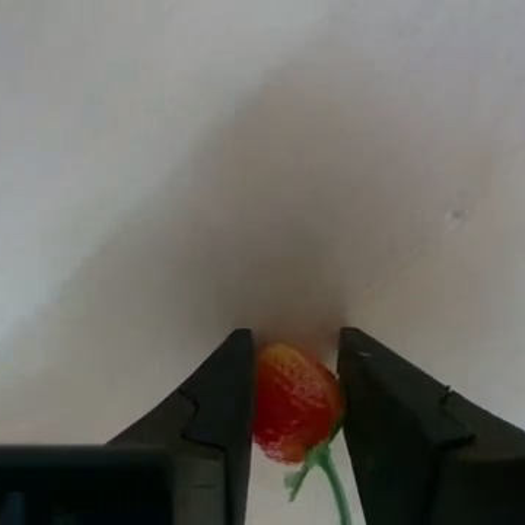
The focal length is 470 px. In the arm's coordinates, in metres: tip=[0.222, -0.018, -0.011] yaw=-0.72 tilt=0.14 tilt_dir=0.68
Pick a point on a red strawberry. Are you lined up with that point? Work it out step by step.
Red strawberry: pixel (293, 404)
Where the gripper would land: (282, 349)
Gap right in the picture ~ 0.000 m
Gap up in the picture ~ -0.003 m
Picture right, in the arm's axes = (cos(yaw), sin(yaw)) = (cos(-0.72), sin(-0.72)) = (0.752, -0.659)
Picture up, in the arm's axes = (-sin(yaw), cos(yaw)) = (0.659, 0.752)
Move = gap right * picture right + gap up * picture up = 0.000 * (0.752, -0.659) + (-0.003) * (0.659, 0.752) = (-0.002, -0.002) m
Goal = tip + move = (0.222, -0.018) + (-0.002, -0.002) = (0.220, -0.020) m
Length of the move = sqrt((-0.002)**2 + (-0.002)**2) = 0.003 m
Lined up (within 0.02 m)? 0.003 < 0.02, so yes
